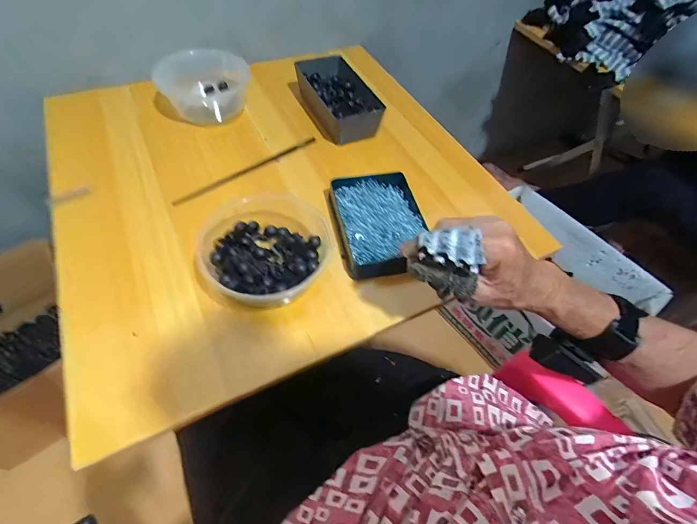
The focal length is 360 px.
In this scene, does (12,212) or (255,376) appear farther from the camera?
(12,212)

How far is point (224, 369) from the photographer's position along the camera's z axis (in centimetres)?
36.5

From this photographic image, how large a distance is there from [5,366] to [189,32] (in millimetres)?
822

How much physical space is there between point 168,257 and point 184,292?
0.056 metres

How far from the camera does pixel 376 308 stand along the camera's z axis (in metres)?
0.415

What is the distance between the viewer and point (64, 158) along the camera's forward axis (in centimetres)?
51.3

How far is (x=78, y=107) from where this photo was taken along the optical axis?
57.7 cm

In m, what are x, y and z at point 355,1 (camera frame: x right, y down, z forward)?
(0.021, -0.737, 1.015)

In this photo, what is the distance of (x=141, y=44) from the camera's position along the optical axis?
2.097 feet

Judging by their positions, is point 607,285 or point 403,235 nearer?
point 403,235

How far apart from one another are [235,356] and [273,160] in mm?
307

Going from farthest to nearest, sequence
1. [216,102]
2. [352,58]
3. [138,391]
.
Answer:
[352,58], [216,102], [138,391]

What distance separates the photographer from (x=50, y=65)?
2.093ft

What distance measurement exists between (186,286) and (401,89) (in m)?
0.521

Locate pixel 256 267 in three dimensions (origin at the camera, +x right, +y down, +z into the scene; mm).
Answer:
(-108, 6, 419)

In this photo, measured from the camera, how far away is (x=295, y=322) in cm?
40.6

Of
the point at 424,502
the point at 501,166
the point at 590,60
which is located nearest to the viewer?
the point at 424,502

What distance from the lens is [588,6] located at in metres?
0.743

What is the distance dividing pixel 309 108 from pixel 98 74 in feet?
1.313

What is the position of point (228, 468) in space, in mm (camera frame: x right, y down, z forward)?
(-130, 223, 388)

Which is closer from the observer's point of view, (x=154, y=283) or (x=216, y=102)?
(x=154, y=283)

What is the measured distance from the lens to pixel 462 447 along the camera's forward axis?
0.923ft

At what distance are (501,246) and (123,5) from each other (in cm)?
72.9
